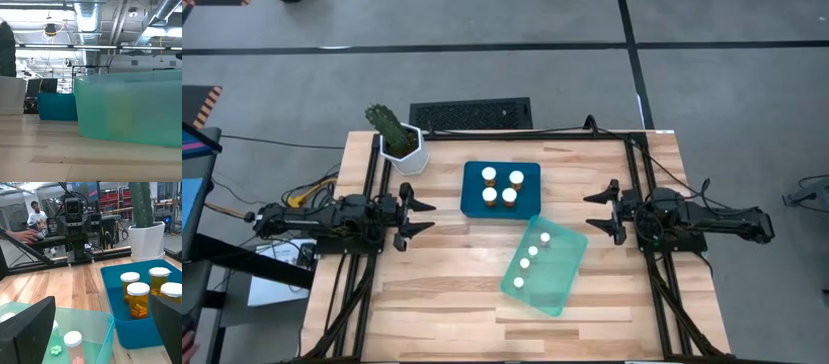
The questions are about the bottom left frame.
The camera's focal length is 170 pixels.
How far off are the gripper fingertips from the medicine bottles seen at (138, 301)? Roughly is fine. around 0.25m
